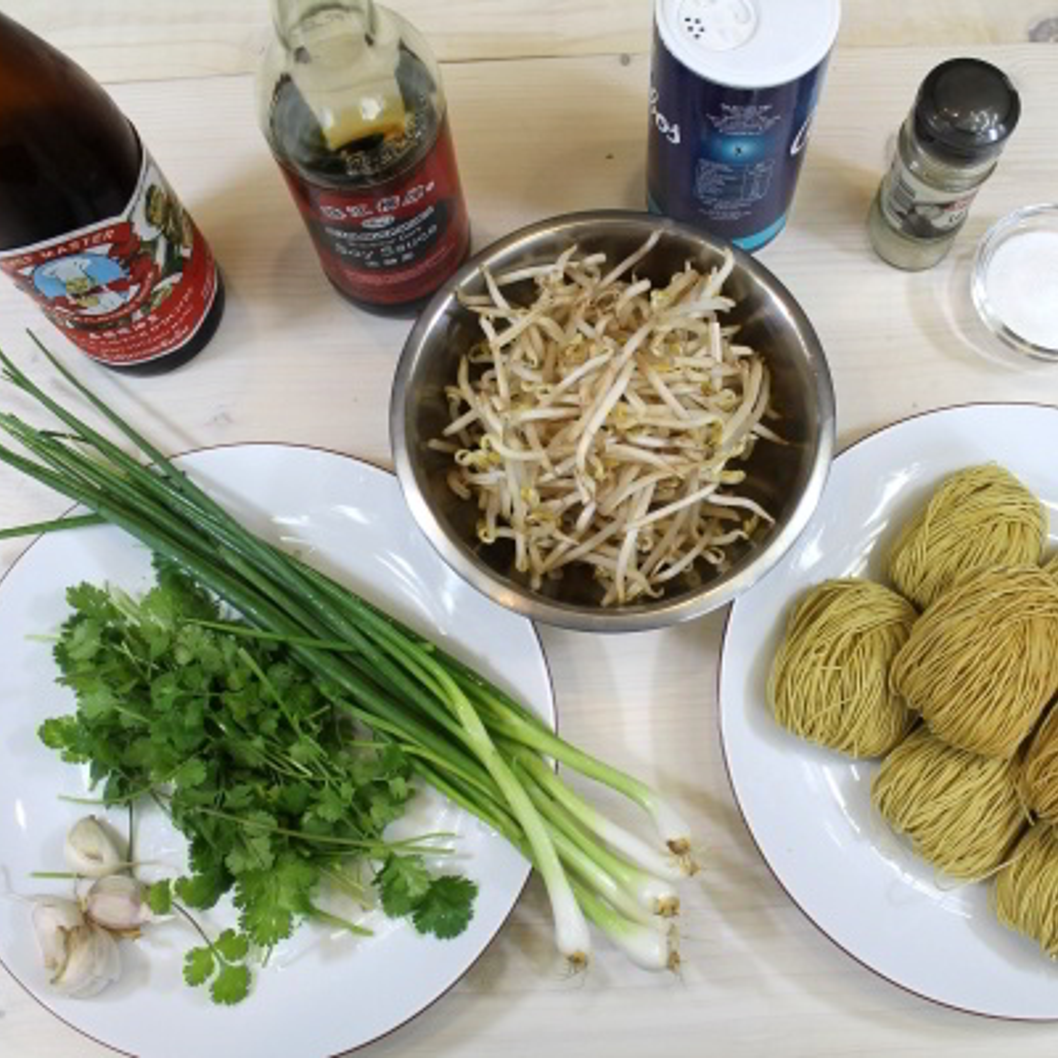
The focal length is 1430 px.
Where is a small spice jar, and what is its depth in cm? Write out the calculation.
Position in the image: (942, 162)
Endpoints: (892, 265), (987, 64)
Apparent span = √((987 - 892)² + (265 - 64)²) = 222 px
Physical span ≈ 9.5 cm
Depth = focal length × physical span / apparent span = 1430 × 9.5 / 222 = 61.2 cm
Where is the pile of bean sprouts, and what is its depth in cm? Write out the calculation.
Position in the image: (607, 424)
Endpoints: (569, 247), (644, 599)
Apparent span = √((644 - 569)² + (599 - 247)²) = 360 px
Physical span ≈ 15.4 cm
Depth = focal length × physical span / apparent span = 1430 × 15.4 / 360 = 61.2 cm
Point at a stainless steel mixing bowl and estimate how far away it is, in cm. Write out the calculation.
Position in the image: (763, 469)
Endpoints: (392, 443), (831, 395)
Apparent span = √((831 - 392)² + (443 - 395)²) = 442 px
Physical span ≈ 18.5 cm
Depth = focal length × physical span / apparent span = 1430 × 18.5 / 442 = 59.9 cm
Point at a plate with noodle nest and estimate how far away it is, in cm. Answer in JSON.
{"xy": [1024, 712], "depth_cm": 56.9}
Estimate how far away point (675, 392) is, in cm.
60.8
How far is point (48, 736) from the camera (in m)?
0.601
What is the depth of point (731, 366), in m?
0.613
